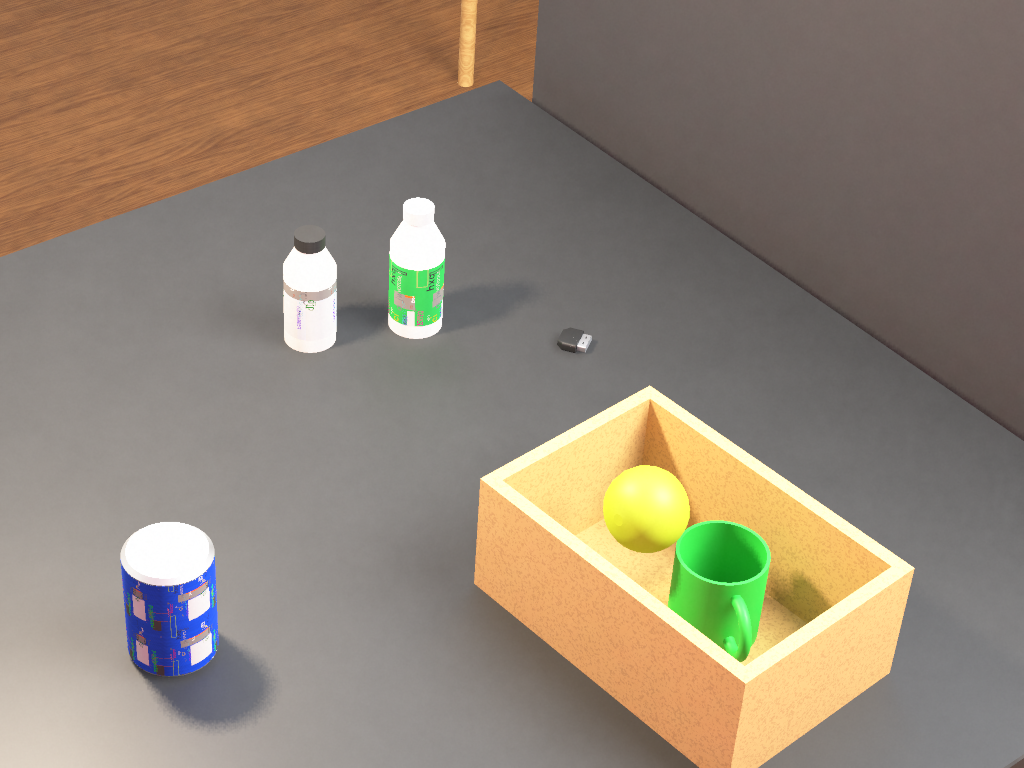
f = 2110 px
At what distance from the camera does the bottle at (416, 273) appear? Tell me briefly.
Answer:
It's about 2.04 m away.
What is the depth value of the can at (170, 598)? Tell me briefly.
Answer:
It's 1.66 m away.
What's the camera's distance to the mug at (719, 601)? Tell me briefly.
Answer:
Somewhere near 1.72 m.
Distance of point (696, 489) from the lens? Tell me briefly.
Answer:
Close to 1.84 m.
